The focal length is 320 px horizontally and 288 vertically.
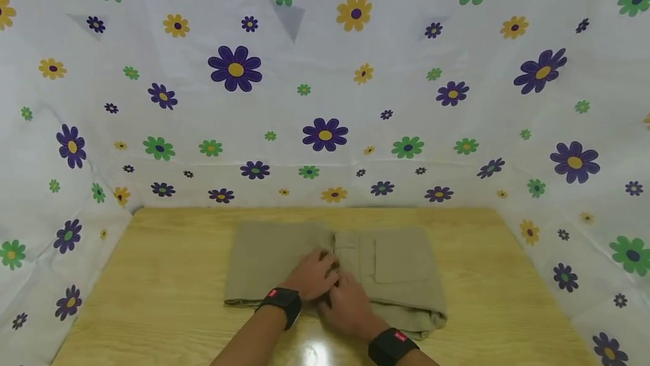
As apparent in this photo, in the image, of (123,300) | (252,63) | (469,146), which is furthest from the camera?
(469,146)

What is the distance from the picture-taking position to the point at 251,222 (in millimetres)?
819

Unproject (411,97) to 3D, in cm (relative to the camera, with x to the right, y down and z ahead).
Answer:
(17.6, -19.5, 67.0)

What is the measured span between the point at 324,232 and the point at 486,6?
0.596 meters

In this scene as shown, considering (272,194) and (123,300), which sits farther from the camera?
(272,194)

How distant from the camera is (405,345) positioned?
513 millimetres

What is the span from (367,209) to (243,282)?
0.403 m

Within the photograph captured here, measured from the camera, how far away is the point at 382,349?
49.6 cm

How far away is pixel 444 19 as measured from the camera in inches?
22.09

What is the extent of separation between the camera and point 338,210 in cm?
89.9

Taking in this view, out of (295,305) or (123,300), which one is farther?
(123,300)

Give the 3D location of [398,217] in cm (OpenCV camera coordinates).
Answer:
(19.9, 10.5, 88.6)

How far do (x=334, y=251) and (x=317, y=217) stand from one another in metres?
0.139

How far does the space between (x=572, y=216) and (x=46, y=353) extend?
1.034m

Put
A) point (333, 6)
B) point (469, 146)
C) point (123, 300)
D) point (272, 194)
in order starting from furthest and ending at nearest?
point (272, 194)
point (469, 146)
point (123, 300)
point (333, 6)

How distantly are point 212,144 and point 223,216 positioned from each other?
0.824ft

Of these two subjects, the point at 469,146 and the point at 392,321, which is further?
the point at 469,146

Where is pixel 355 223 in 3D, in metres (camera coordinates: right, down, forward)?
(0.080, 0.119, 0.849)

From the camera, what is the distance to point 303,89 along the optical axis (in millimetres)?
626

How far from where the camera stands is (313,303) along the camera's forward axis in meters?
0.656

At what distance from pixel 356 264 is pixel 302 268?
0.131 meters

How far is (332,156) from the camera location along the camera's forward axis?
75.5 cm

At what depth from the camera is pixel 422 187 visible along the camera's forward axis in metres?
0.872
